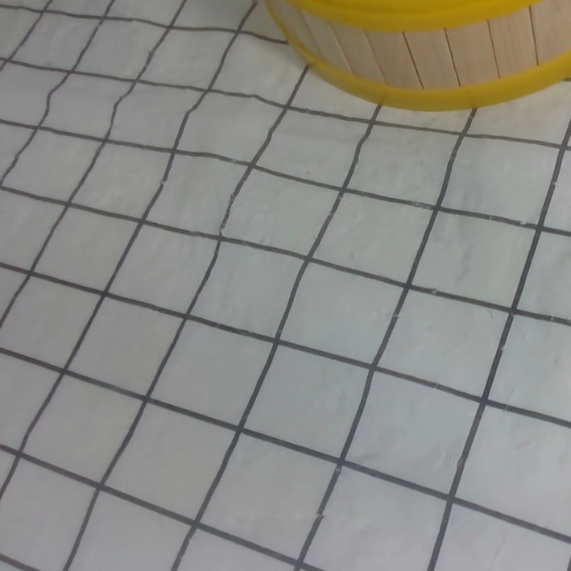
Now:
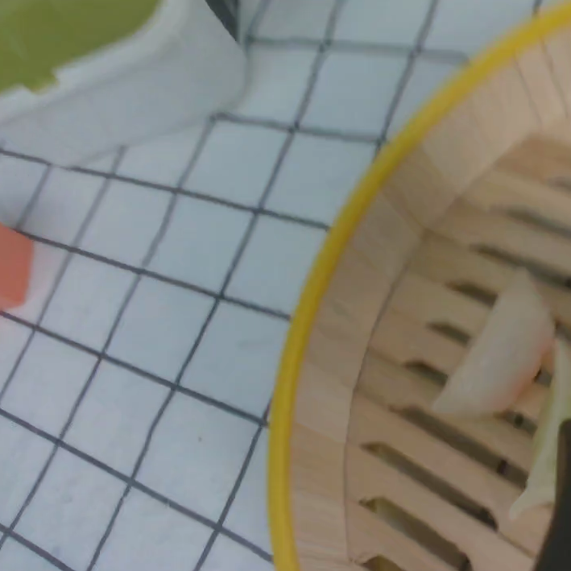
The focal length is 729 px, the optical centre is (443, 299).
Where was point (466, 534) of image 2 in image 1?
out of view
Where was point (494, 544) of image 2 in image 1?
out of view
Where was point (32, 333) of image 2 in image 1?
out of view
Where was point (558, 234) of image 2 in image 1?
out of view
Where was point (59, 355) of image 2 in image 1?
out of view
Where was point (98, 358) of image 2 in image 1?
out of view
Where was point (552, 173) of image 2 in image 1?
out of view
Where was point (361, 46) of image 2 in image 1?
out of view
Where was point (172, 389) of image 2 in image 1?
out of view
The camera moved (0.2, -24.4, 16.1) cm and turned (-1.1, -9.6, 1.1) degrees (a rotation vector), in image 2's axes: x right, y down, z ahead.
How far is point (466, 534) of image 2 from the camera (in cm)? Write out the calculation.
Match in image 1: out of view, so can't triangulate
Depth: about 20.7 cm
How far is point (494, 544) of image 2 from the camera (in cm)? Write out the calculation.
Match in image 1: out of view, so can't triangulate
Depth: about 20.3 cm
